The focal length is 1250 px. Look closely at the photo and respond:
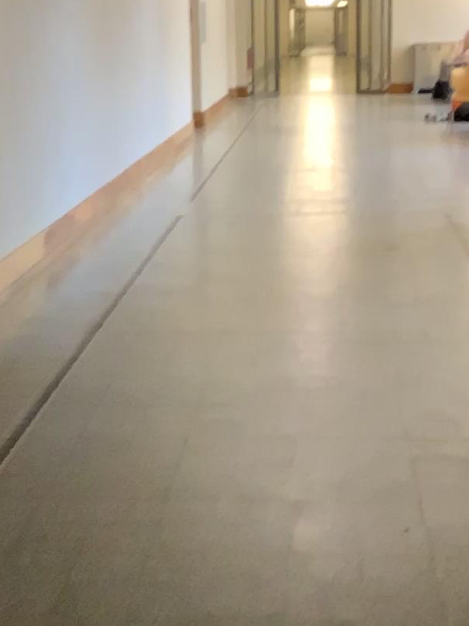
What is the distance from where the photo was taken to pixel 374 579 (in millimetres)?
3398

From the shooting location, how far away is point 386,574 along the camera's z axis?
11.2 feet

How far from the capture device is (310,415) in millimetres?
4642

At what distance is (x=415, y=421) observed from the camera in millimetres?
4576

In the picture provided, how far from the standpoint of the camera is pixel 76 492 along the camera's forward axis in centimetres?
404

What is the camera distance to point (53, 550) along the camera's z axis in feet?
11.9
